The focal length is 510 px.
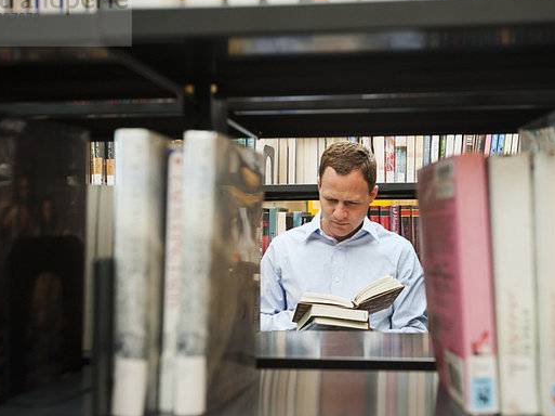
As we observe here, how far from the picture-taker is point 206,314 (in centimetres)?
53

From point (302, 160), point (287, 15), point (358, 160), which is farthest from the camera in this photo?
point (302, 160)

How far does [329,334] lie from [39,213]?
0.59 m

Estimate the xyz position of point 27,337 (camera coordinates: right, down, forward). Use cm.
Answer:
(-30, 15, 62)

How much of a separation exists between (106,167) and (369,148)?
1373mm

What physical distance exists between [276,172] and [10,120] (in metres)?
2.22

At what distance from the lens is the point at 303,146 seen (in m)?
2.80

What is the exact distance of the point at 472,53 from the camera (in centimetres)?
65

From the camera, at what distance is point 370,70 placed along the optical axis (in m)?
0.72

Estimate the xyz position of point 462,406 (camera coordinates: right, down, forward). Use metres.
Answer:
(0.21, 0.22, 0.57)

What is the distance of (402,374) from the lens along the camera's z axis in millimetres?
734

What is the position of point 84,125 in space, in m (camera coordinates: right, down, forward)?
(-0.31, -0.13, 0.83)

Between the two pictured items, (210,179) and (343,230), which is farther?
(343,230)

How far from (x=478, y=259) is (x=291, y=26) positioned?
1.04 ft

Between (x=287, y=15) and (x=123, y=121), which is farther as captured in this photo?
(x=123, y=121)

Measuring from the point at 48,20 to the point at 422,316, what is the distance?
79.3 inches

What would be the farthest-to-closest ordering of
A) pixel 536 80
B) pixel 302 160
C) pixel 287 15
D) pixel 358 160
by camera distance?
pixel 302 160, pixel 358 160, pixel 536 80, pixel 287 15

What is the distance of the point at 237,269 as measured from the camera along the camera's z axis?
622mm

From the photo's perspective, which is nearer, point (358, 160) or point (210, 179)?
point (210, 179)

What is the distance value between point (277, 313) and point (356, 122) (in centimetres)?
160

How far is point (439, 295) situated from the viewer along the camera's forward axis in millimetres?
630

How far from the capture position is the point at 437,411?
0.57 metres

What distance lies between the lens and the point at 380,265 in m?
2.42
